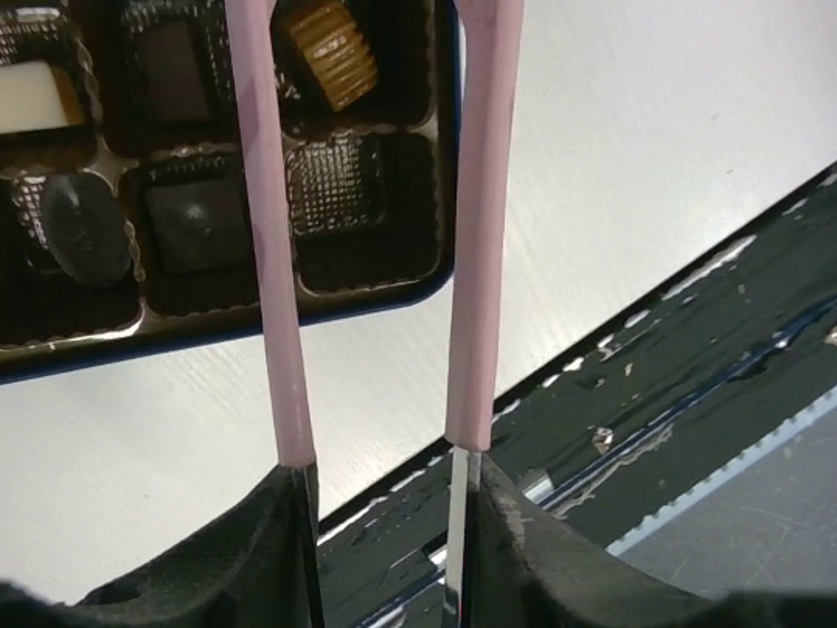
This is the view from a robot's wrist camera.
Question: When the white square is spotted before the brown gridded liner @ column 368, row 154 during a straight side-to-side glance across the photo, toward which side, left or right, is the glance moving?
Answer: Right.

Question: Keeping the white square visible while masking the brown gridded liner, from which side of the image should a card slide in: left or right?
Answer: Right.

